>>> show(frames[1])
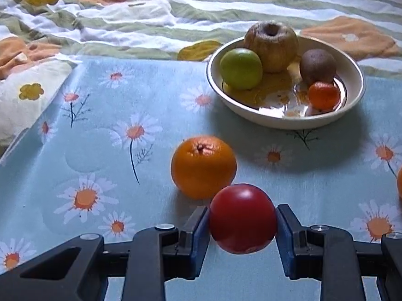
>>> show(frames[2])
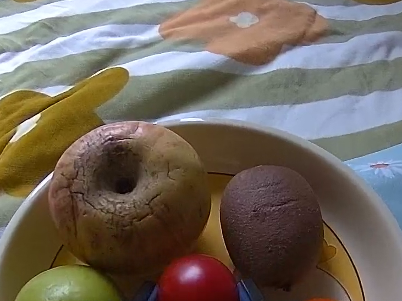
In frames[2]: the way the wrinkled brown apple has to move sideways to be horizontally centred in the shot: right.
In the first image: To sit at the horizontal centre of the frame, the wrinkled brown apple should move left.
